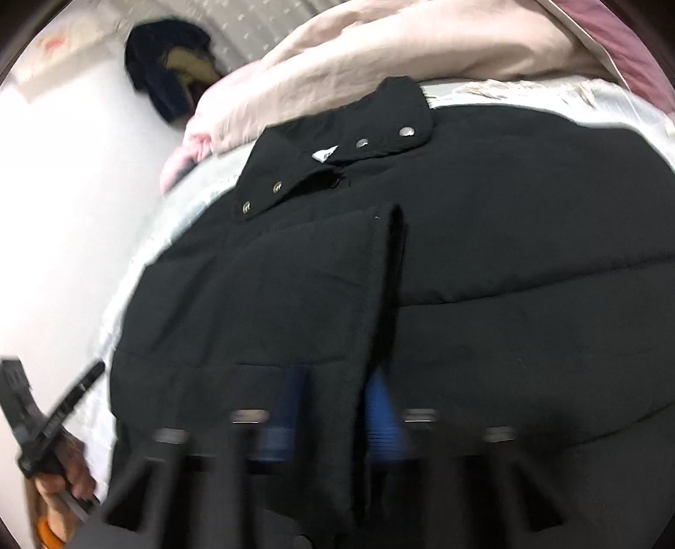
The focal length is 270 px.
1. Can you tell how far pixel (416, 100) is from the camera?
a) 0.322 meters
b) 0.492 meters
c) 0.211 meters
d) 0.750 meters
c)
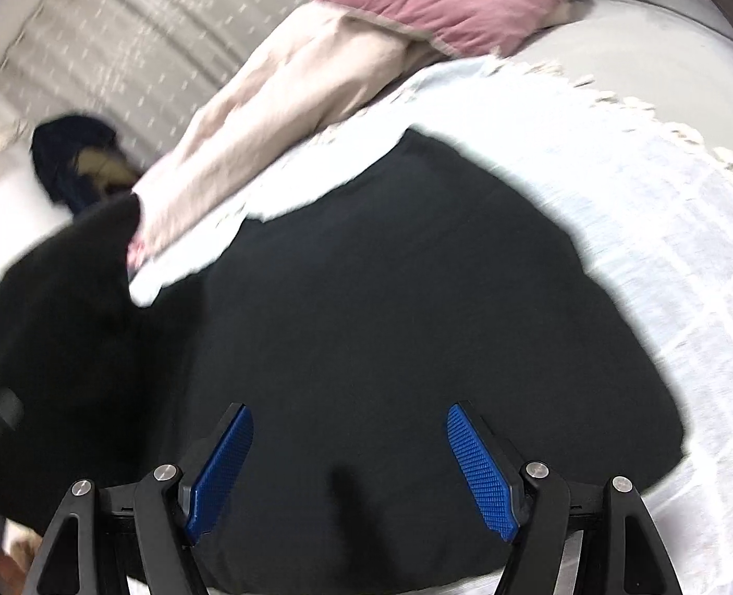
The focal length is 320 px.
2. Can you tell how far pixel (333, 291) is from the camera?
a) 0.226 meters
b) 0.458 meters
a)
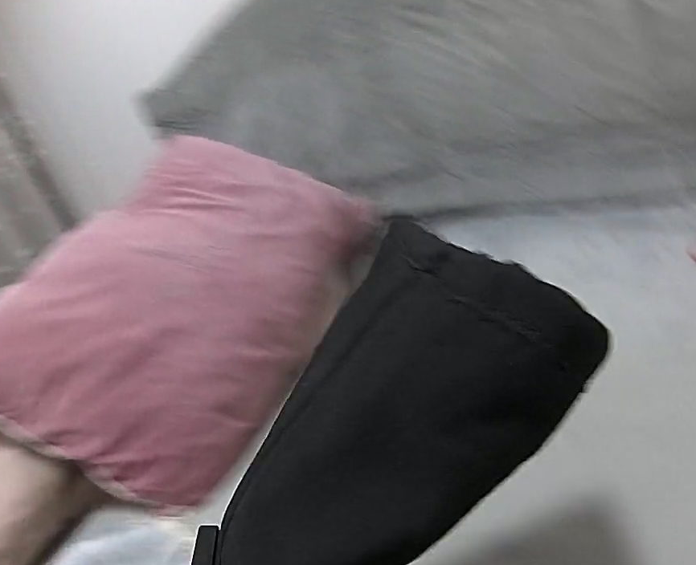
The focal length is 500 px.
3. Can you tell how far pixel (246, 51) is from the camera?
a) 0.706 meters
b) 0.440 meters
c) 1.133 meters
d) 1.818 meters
c)
